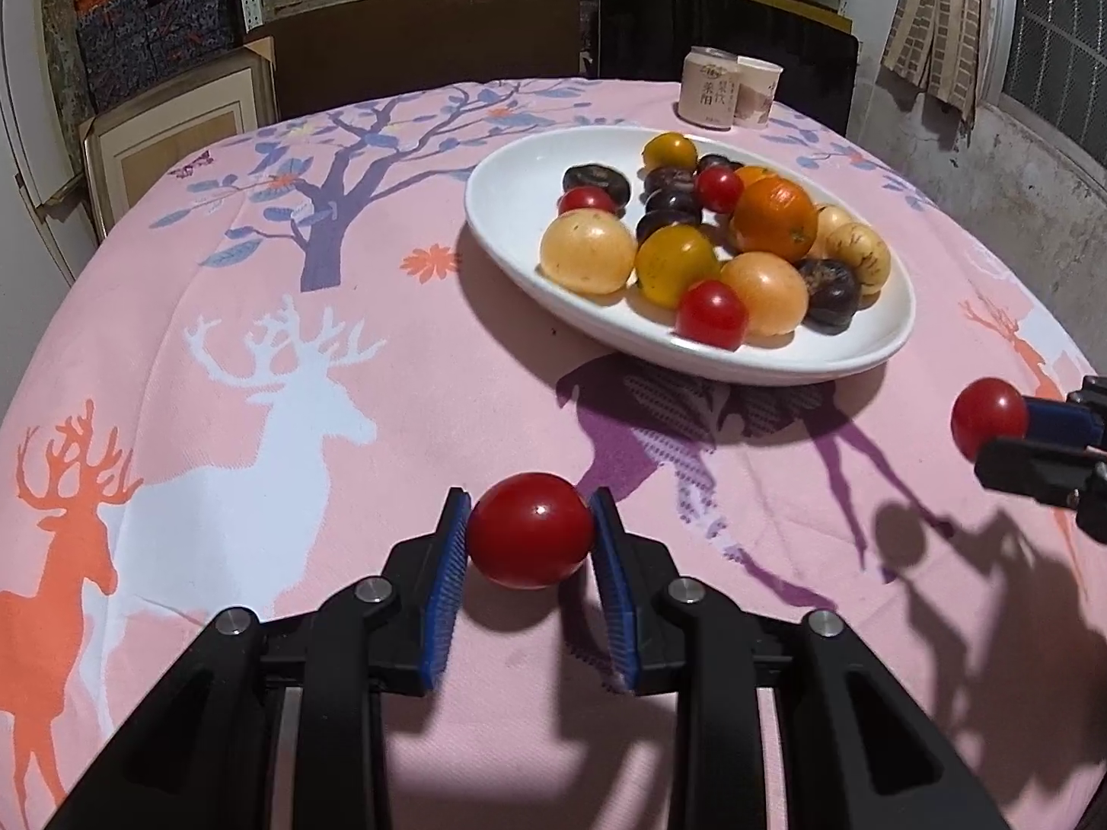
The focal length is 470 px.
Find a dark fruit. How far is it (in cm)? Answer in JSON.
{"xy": [832, 285], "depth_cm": 19.3}
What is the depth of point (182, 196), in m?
0.326
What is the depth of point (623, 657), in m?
0.071
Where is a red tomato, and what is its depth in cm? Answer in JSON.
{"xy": [532, 526], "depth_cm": 10.3}
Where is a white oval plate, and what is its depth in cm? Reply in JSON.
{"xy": [515, 189], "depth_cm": 25.5}
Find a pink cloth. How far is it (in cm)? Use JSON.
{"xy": [282, 461], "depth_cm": 15.8}
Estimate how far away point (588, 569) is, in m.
0.137
